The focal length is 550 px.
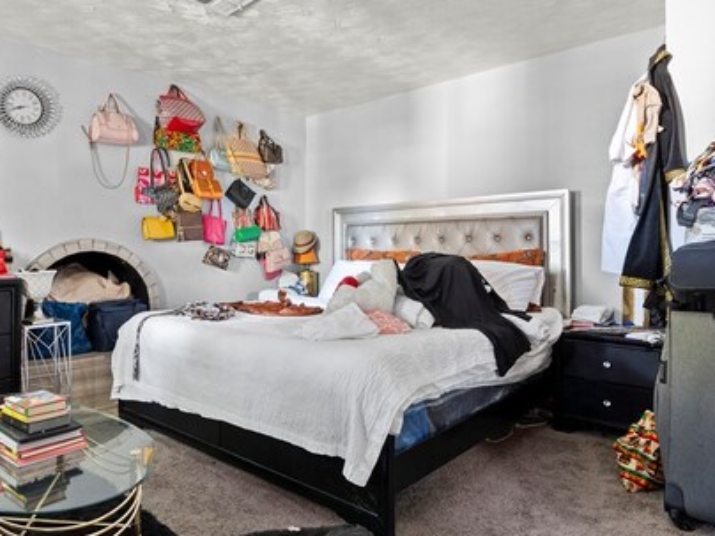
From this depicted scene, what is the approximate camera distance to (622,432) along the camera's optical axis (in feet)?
10.5

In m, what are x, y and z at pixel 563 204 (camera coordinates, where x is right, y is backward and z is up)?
(1.35, -3.75, 0.43)

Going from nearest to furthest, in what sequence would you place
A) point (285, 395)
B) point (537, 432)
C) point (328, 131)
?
point (285, 395) → point (537, 432) → point (328, 131)

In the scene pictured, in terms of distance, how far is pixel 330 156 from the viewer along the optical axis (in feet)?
17.2

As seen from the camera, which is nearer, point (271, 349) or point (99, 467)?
point (99, 467)

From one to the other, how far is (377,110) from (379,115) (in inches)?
2.2

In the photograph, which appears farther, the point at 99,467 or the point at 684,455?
the point at 684,455

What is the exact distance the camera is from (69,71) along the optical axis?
371 centimetres

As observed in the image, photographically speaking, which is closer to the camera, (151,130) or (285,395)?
(285,395)

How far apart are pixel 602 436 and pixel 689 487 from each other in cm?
110

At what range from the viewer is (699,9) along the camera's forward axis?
274 cm

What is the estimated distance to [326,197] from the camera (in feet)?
17.3

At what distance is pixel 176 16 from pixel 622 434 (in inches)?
136

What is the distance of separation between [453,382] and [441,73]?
273 cm

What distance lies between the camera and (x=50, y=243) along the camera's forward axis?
3.64 m

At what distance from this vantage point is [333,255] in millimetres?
5167

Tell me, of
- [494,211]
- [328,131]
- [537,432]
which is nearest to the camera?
[537,432]

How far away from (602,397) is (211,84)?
3582 millimetres

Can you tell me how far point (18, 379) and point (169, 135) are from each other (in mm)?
2110

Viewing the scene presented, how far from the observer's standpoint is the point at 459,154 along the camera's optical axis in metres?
4.38

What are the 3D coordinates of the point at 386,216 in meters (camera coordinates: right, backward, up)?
(0.23, -4.72, 0.44)

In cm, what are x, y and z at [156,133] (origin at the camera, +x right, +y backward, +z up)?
(-158, -417, 106)

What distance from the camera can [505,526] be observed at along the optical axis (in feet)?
7.26
